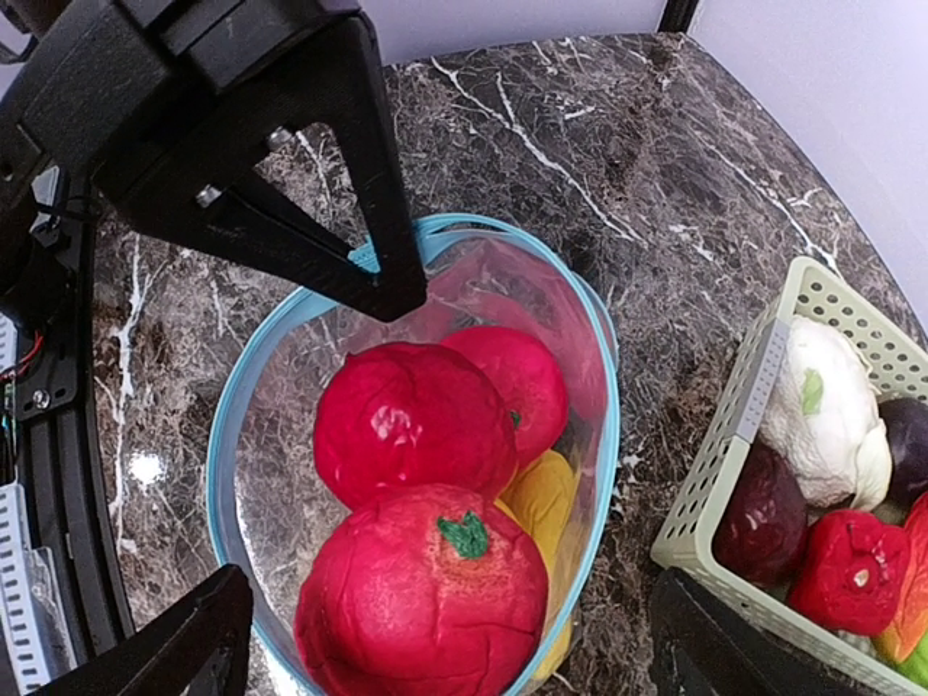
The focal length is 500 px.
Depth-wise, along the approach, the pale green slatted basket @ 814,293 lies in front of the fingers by 19.7 centimetres.
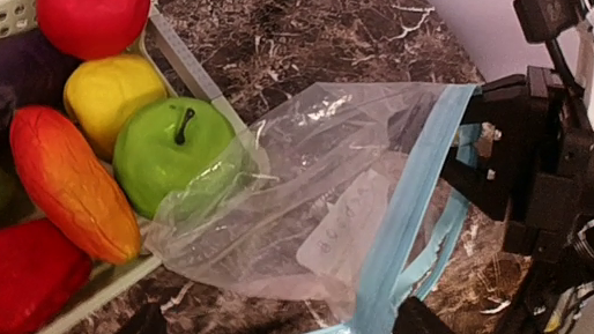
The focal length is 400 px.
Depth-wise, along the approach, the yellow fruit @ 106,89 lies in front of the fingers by 16.2 centimetres.
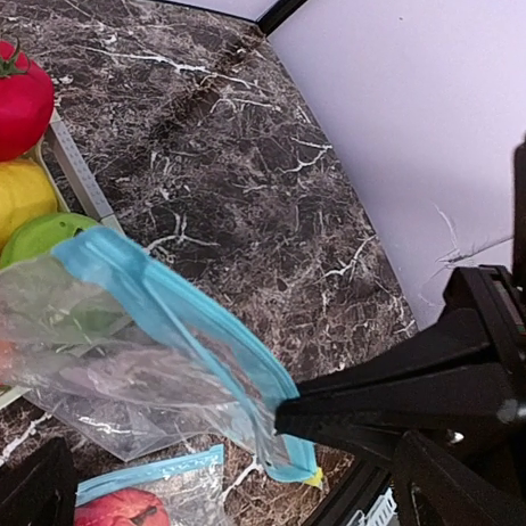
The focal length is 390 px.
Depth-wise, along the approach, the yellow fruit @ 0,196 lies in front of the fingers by 14.3 centimetres.
